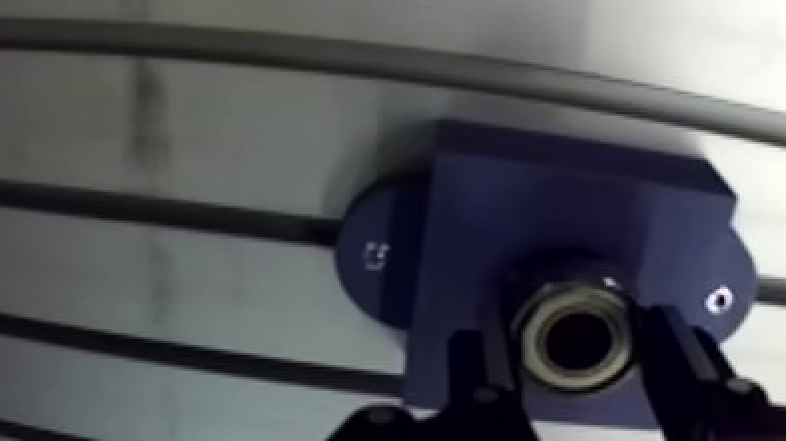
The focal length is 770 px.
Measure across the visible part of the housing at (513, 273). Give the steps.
Real size ≈ 11.8 cm
Edge pixels: (335, 249), (750, 305)
Apparent size = √((750 − 335)² + (305 − 249)²) = 419 px
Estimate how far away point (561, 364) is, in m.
0.180
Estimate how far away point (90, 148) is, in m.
0.199
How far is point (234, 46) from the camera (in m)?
0.191
